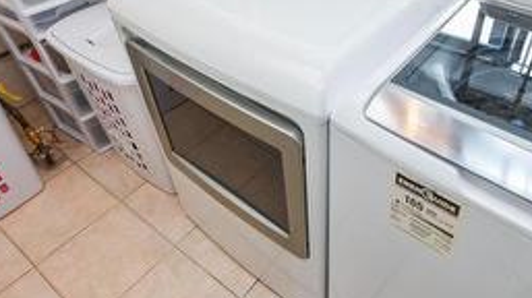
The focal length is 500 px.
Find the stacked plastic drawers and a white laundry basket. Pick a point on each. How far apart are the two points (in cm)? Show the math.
Stacked plastic drawers: at (34, 11), depth ≈ 161.4 cm
White laundry basket: at (112, 90), depth ≈ 150.0 cm
Gap across the image ≈ 39.8 cm
Depth gap = 161.4 − 150.0 = 11.4 cm
Distance = √(gap across the image² + depth gap²) = √(39.8² + 11.4²) = 41.4 cm
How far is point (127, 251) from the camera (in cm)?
161.1
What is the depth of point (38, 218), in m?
1.720
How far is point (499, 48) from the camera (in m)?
1.030
